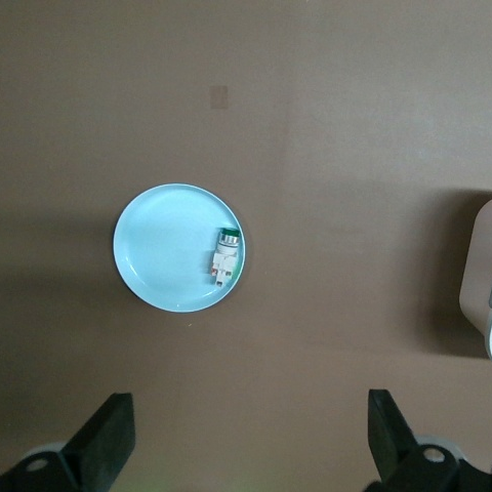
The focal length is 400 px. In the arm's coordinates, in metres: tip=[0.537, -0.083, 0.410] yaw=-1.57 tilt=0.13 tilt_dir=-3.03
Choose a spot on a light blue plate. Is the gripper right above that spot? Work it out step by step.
Light blue plate: pixel (168, 228)
Spot straight below the gripper: (266, 231)
Gap right in the image ≈ -0.140 m
Gap up in the image ≈ 0.007 m
Image right, in the arm's axes = (cos(yaw), sin(yaw)) = (cos(-1.57), sin(-1.57)) = (0.001, -1.000)
Image up, in the arm's axes = (-sin(yaw), cos(yaw)) = (1.000, 0.001)
Move = gap right * image right + gap up * image up = -0.140 * (0.001, -1.000) + 0.007 * (1.000, 0.001) = (0.007, 0.140) m
New position = tip + move = (0.537, -0.083) + (0.007, 0.140) = (0.544, 0.057) m
Distance to move = sqrt(0.007^2 + 0.140^2) = 0.140 m
Lined up (within 0.02 m)? 0.140 >= 0.02, so no
